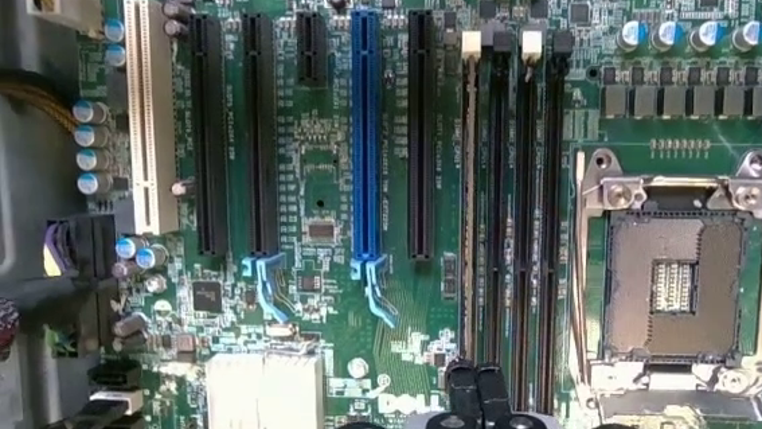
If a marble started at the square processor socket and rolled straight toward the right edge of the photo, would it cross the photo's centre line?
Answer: no
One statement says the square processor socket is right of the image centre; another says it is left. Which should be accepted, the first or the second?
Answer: the first
